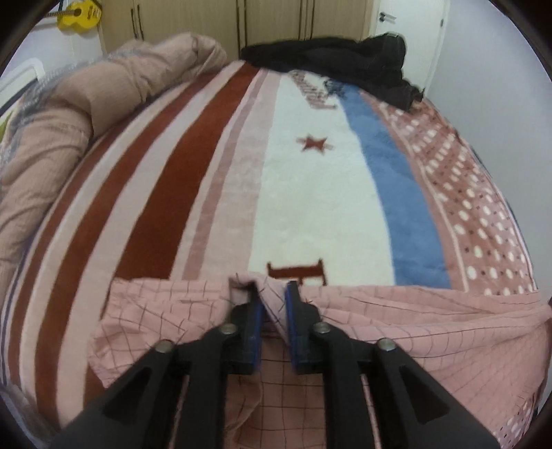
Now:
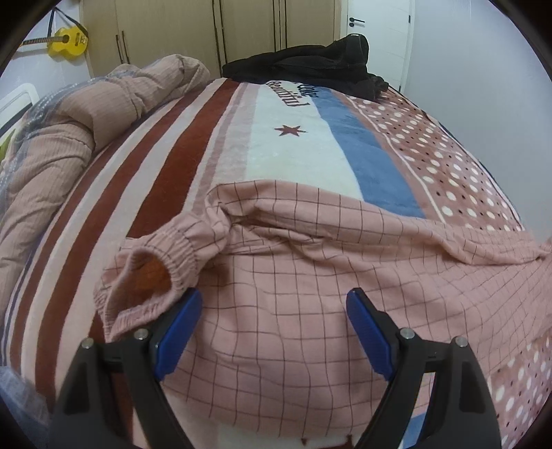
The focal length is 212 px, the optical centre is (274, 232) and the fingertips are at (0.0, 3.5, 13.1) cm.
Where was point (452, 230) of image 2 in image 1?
[471, 302]
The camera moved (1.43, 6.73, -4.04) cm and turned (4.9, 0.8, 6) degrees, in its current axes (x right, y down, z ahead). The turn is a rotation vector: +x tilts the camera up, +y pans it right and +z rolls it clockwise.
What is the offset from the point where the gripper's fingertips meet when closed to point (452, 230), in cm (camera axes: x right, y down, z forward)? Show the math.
Same point in image 1: (471, 302)
Lens distortion: too large to triangulate
Depth by eye ≈ 17.5 cm
Right of the camera ≈ 20.1 cm
Down from the camera ≈ -0.2 cm
From the fingertips = (right, down, depth) - fingertips = (20.1, -0.2, 17.5) - (0.0, 3.5, 13.1) = (20.1, -3.7, 4.4) cm
If I closed now, would that point be between the fingertips? no
